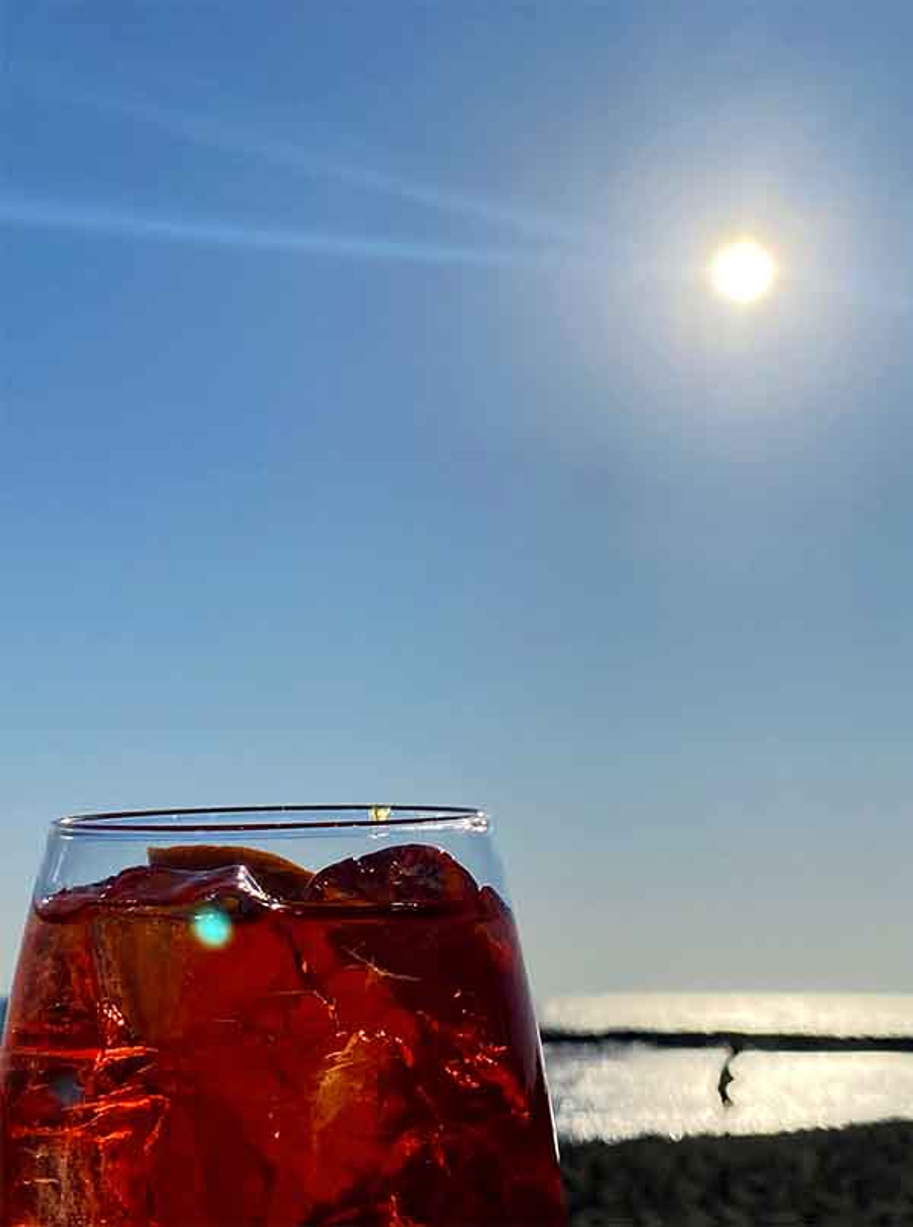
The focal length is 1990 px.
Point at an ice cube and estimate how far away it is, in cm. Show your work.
Position in the image: (394, 878)
Endpoints: (311, 882), (470, 875)
Size in the image = √((470 - 311)² + (882 - 875)²) = 159 px
Real size ≈ 2.5 cm
Distance from the camera = focal length · real size / size in the image = 1990 · 2.5 / 159 = 31.3 cm
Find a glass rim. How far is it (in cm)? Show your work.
Position in the image: (271, 820)
Endpoints: (52, 823), (487, 817)
Size in the image = √((487 - 52)² + (823 - 817)²) = 435 px
Real size ≈ 7.1 cm
Distance from the camera = focal length · real size / size in the image = 1990 · 7.1 / 435 = 32.5 cm
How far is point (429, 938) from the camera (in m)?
0.314
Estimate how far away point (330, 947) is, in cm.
30.8
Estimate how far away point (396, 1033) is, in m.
0.307
